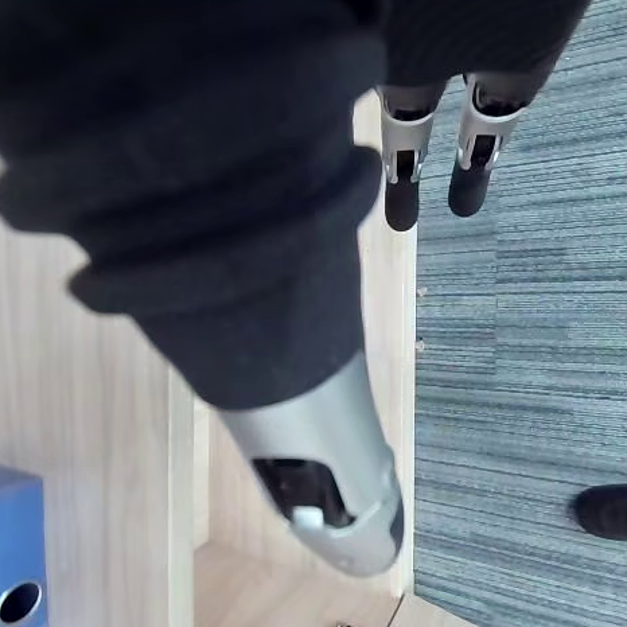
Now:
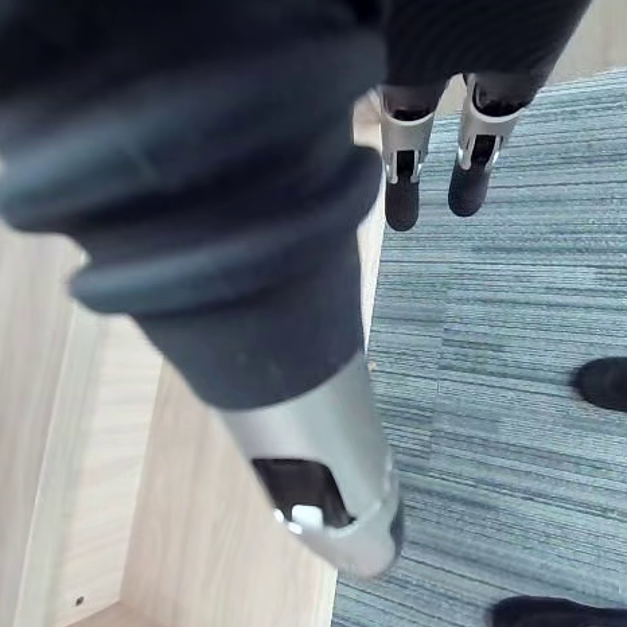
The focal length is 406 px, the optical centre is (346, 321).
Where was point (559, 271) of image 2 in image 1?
[620, 157]
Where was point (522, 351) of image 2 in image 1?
[587, 251]
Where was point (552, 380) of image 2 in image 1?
[621, 276]
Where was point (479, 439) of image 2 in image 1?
[547, 347]
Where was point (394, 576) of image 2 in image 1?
[472, 487]
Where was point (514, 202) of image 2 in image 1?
[563, 88]
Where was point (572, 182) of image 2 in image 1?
out of view
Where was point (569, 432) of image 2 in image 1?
out of view
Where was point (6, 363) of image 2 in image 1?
hidden
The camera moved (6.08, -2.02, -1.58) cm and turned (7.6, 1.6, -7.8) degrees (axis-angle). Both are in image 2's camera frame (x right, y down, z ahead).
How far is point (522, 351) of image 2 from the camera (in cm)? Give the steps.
Same point in image 1: (587, 251)
Lens distortion: small
Without the rotation = (587, 251) rotated by (-7.6, -1.6, 7.8) degrees = (573, 338)
Parallax in x = 573 − 522 = 51 px
Pixels from centre = 573 − 346 = 227 px
Depth = (focal length × move right − pixels from centre × move ahead) ÷ parallax = (406 × 6.08 − 227 × (-1.58)) ÷ 51 = (2468.48 − (-358.66)) ÷ 51 = 2827.14 ÷ 51 = 55.4 cm
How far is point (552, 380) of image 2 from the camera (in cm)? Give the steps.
Same point in image 1: (621, 276)
Lens distortion: small
Without the rotation = (621, 276) rotated by (-7.6, -1.6, 7.8) degrees = (605, 366)
Parallax in x = 605 − 552 = 53 px
Pixels from centre = 605 − 346 = 259 px
Depth = (focal length × move right − pixels from centre × move ahead) ÷ parallax = (406 × 6.08 − 259 × (-1.58)) ÷ 53 = (2468.48 − (-409.22)) ÷ 53 = 2877.7 ÷ 53 = 54.3 cm
